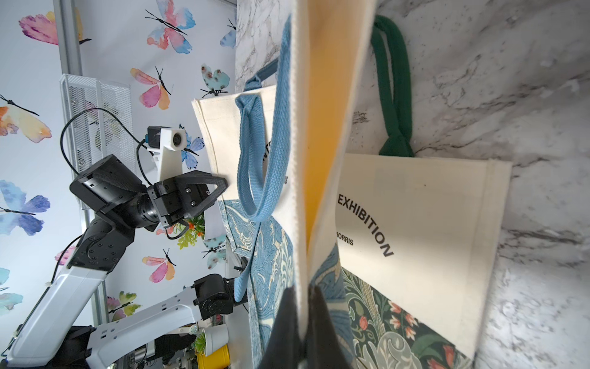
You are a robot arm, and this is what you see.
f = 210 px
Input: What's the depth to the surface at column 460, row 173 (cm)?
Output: About 17.6 centimetres.
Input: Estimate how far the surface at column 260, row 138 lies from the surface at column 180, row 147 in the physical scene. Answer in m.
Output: About 0.152 metres, straight-line.
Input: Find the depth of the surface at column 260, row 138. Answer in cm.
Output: About 27.1 centimetres.
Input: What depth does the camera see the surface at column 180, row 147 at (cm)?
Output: I'd estimate 33.2 centimetres.
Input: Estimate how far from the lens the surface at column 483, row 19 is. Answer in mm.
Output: Close to 160 millimetres.
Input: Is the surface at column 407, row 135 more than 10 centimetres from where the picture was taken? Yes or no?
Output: yes
